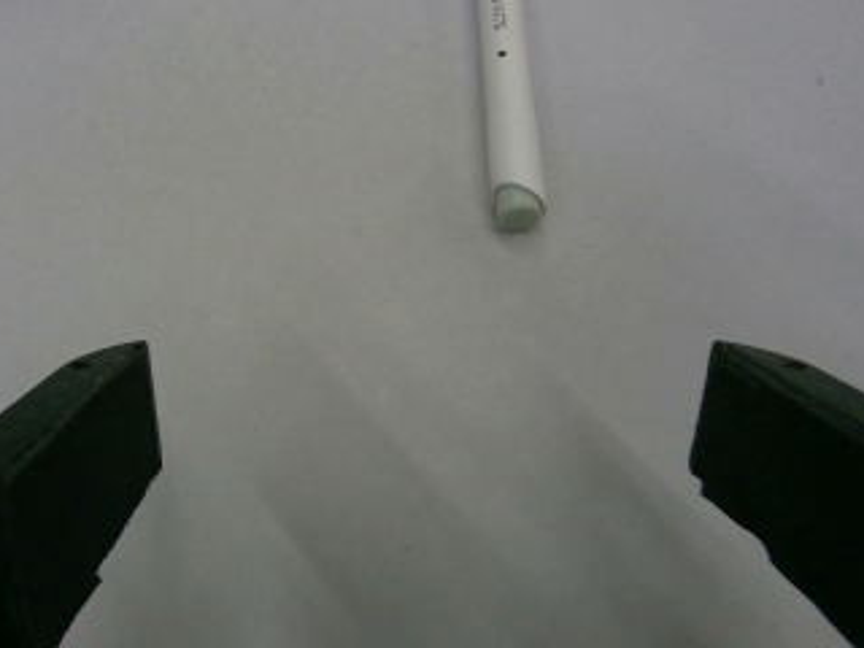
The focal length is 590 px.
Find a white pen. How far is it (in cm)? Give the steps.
Location: (508, 106)
Edges: (486, 117), (532, 112)
Span in the image = sqrt((532 - 486)^2 + (117 - 112)^2) = 46 px
Real span: about 1.1 cm
Depth = focal length * real span / span in the image = 590 * 1.1 / 46 = 14.1 cm
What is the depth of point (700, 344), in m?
0.128
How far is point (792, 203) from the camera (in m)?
0.144
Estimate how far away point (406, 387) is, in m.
0.126
